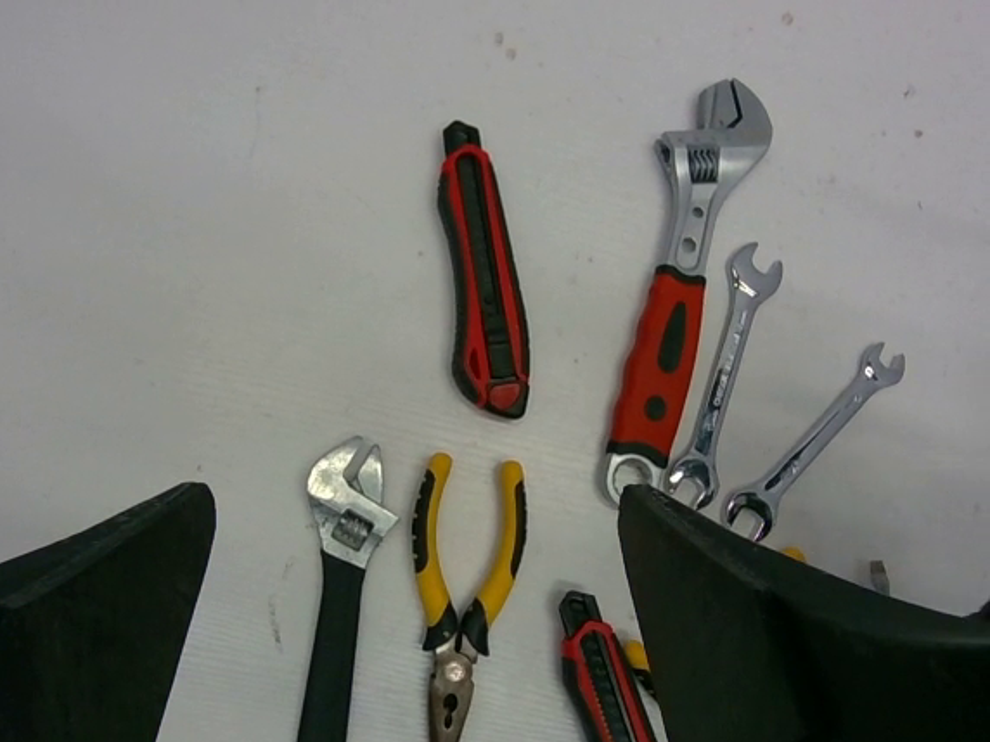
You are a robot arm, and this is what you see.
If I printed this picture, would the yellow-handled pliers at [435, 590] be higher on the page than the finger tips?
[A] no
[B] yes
A
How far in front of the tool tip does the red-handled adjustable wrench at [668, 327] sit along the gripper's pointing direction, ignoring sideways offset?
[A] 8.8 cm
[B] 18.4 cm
B
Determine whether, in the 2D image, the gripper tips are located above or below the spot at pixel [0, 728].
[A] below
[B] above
B
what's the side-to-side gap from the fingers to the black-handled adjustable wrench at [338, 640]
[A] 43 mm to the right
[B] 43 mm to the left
B
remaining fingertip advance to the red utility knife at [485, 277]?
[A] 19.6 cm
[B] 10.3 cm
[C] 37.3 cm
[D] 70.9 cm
A
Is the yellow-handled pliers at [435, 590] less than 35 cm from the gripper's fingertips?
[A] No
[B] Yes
B
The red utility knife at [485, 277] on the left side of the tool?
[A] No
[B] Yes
A
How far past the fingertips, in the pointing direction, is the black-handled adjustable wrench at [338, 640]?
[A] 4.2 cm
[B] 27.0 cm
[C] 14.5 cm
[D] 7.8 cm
A
